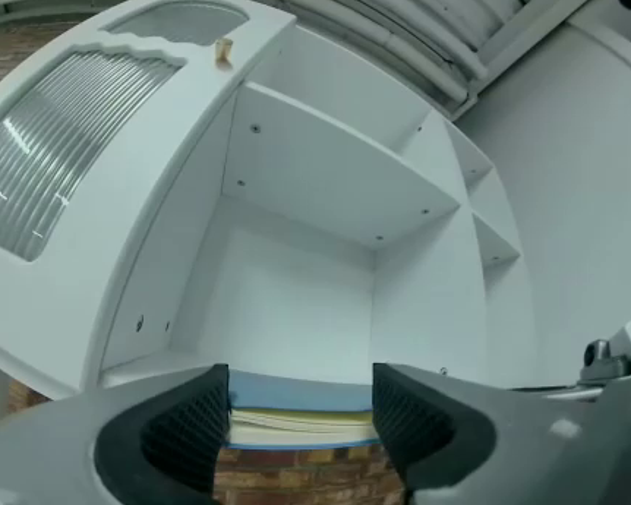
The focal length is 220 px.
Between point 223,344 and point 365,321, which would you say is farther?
point 365,321

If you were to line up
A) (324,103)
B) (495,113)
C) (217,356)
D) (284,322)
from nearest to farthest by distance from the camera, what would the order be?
1. (217,356)
2. (284,322)
3. (324,103)
4. (495,113)

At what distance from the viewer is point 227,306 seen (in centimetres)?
36.1

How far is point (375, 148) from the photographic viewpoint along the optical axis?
0.928ft

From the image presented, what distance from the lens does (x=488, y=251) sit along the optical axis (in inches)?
17.79

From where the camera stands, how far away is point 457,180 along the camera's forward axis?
383 millimetres

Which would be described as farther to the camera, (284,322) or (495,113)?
(495,113)

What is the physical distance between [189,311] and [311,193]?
29.2 centimetres

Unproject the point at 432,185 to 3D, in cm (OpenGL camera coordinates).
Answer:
(18.4, 10.7, -32.0)

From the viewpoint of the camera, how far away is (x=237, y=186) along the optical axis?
39.5 cm

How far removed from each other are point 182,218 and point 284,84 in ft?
1.535

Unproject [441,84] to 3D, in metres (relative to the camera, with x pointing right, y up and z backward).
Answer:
(0.611, 0.817, -0.846)

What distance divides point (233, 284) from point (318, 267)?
0.176 metres

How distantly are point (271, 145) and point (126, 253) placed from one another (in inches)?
9.92

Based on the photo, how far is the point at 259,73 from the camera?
300mm

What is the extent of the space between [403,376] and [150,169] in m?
0.190

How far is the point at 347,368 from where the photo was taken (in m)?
0.418

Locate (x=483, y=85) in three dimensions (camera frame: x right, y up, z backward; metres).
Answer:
(0.956, 0.951, -0.911)

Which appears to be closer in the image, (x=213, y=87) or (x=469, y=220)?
(x=213, y=87)

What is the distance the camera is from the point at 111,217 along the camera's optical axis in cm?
10.8

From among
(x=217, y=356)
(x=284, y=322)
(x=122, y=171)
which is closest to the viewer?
(x=122, y=171)

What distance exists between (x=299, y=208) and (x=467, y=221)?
310 mm

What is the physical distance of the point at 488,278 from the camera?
0.507 m
